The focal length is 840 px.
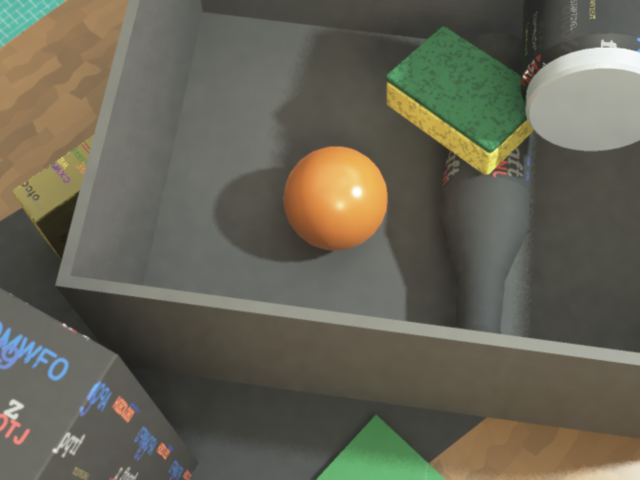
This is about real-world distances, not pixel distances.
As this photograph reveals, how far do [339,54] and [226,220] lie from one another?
167 millimetres

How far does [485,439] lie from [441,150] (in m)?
0.214

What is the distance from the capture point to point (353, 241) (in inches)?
22.19

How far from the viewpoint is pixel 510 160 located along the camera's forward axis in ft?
1.872

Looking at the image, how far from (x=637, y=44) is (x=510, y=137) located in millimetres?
102

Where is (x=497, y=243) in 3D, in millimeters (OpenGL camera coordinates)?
(116, -2, -555)

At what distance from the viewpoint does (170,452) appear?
1.450 ft

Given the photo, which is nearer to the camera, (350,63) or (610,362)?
(610,362)

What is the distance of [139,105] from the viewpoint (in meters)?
0.509

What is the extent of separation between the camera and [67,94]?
0.649 metres

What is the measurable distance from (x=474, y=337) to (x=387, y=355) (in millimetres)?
60

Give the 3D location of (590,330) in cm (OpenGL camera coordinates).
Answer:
(18.8, -6.2, -58.9)

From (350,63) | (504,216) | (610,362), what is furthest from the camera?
(350,63)

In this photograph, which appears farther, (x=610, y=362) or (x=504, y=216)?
(x=504, y=216)

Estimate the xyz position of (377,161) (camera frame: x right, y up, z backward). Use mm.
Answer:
(43, 59, -632)

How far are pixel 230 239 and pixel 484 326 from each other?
0.189 metres

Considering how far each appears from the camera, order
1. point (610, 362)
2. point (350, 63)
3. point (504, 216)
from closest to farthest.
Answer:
point (610, 362) < point (504, 216) < point (350, 63)

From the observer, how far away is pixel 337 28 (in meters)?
0.675

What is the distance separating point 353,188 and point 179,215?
0.140 meters

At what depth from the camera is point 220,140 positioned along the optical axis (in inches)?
24.94

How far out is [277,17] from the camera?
2.203 ft

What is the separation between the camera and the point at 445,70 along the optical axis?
562 millimetres
